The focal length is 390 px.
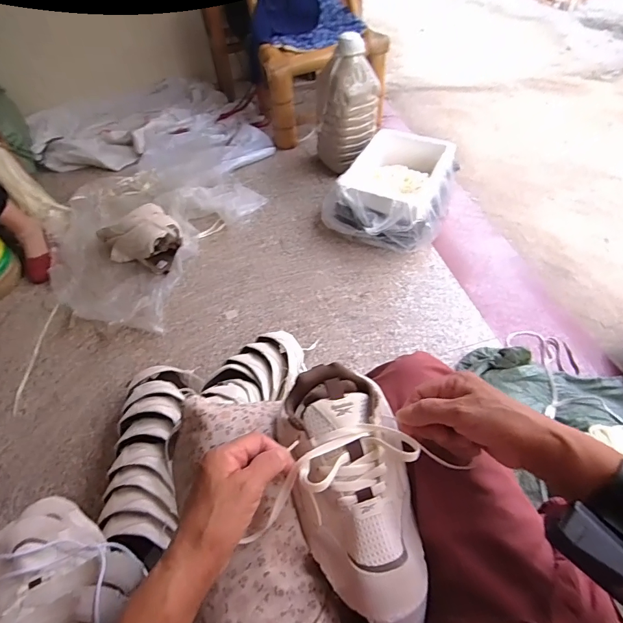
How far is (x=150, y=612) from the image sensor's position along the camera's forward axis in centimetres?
24.7

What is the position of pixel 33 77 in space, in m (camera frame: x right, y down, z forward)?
(-1.426, -1.200, 1.980)

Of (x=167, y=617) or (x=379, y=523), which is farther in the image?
(x=379, y=523)

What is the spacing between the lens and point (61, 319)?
1.040 meters

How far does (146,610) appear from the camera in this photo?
0.247 meters

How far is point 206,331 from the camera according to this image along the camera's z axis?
1015 mm

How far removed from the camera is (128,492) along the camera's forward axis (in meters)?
0.655

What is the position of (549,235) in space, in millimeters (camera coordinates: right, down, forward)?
(759, -243, 1229)

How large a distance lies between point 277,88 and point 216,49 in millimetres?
489

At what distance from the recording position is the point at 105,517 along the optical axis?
2.118 ft

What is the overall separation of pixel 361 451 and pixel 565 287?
40.70 inches

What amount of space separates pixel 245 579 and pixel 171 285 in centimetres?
87.6

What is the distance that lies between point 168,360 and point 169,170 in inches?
30.27

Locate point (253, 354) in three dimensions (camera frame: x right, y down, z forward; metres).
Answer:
(-0.123, 0.091, 0.817)

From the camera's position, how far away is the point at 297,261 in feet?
3.743

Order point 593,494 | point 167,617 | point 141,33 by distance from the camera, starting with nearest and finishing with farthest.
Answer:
point 167,617 → point 593,494 → point 141,33

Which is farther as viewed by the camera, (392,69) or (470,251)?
(392,69)

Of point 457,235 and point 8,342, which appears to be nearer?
point 8,342

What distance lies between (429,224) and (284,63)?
0.806 meters

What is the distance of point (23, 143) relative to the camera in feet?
4.814

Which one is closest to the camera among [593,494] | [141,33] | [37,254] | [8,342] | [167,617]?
[167,617]

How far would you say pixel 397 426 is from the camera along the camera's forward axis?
0.376 metres

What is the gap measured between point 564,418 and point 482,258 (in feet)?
1.616
